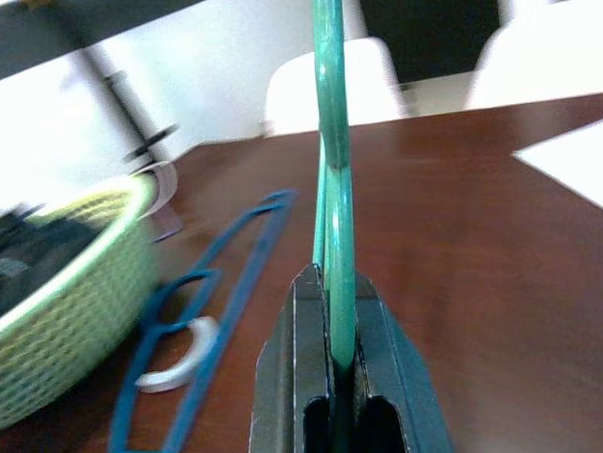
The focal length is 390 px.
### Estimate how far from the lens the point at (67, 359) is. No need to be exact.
Roughly 25 centimetres

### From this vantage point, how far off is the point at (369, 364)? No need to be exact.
Roughly 7 centimetres

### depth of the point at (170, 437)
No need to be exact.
Roughly 21 centimetres

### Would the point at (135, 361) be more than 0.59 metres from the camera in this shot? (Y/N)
N

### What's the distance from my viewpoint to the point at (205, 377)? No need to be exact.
Roughly 24 centimetres

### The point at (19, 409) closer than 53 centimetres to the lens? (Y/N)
Y

